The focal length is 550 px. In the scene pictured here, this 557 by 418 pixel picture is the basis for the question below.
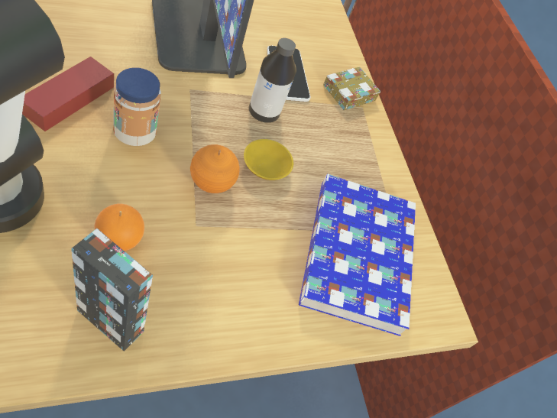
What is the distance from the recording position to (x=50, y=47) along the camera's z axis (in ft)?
1.766

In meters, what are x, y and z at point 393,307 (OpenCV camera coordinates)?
(0.175, 0.149, 0.825)

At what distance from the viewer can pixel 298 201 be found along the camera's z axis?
0.929 metres

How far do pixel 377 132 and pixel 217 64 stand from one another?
1.110ft

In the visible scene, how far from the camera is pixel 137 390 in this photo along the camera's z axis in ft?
2.307

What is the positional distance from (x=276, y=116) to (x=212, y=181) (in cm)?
23.3

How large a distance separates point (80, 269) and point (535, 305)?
2.807 ft

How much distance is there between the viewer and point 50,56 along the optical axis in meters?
0.543

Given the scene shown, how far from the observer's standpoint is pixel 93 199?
2.723 ft

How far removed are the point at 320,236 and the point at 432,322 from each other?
0.739 feet

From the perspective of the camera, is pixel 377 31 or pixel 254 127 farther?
pixel 377 31

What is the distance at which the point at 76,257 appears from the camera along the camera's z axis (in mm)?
602

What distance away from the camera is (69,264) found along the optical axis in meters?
0.764

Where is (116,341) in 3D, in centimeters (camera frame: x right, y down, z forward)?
(-20.9, 17.1, 70.8)

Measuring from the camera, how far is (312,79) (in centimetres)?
111.3

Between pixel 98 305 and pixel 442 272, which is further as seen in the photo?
pixel 442 272

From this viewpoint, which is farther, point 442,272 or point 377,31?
point 377,31

